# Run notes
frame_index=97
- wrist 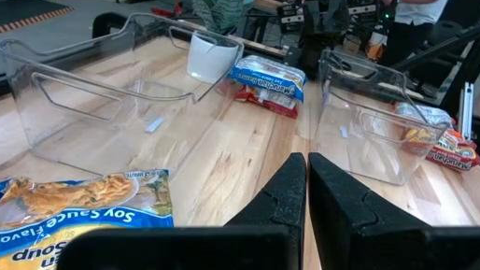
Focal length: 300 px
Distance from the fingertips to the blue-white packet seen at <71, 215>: 0.20 metres.
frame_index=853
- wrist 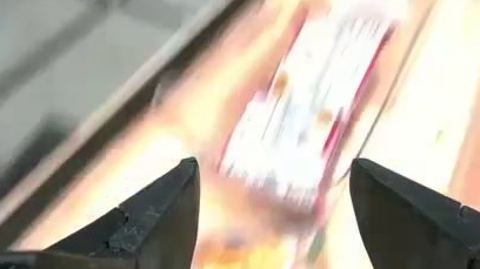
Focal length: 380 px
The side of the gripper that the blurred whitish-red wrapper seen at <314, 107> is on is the right.
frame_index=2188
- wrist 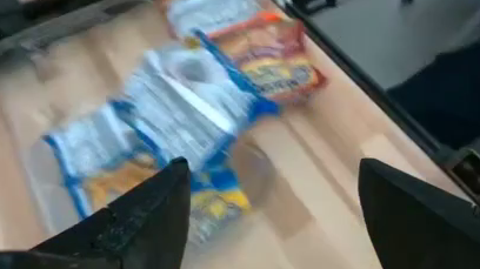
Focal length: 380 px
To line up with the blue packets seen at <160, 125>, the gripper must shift left.
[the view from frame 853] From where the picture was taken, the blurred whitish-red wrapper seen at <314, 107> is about 0.44 metres away.
